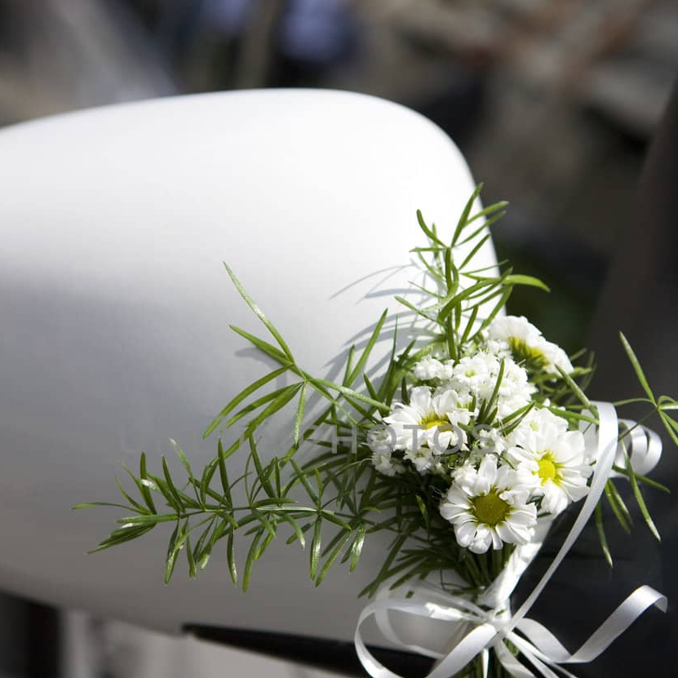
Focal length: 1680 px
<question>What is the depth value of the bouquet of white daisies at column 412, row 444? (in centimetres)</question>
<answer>51.5 cm</answer>
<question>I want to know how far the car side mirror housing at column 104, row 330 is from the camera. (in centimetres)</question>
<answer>52.7 cm</answer>
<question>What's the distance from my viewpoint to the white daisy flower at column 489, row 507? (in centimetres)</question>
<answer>51.6 cm</answer>
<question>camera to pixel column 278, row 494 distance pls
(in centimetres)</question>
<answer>51.8 cm</answer>
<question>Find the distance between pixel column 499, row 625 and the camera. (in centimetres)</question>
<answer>52.6 cm</answer>
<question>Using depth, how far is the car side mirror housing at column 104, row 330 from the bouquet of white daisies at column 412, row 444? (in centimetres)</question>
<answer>10.3 cm</answer>
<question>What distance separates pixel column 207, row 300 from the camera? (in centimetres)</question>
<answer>52.2 cm</answer>
